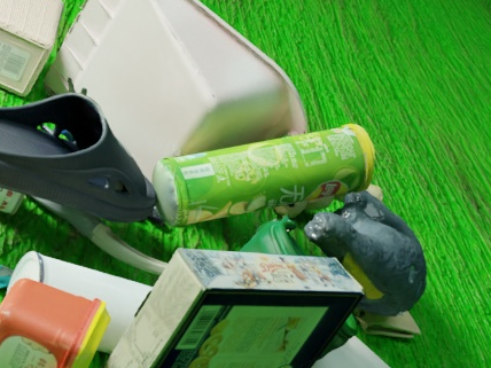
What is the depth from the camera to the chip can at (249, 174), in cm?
105.7
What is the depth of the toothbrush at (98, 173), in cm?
113.4
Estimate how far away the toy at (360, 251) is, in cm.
113.0
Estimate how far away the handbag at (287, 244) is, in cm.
99.5
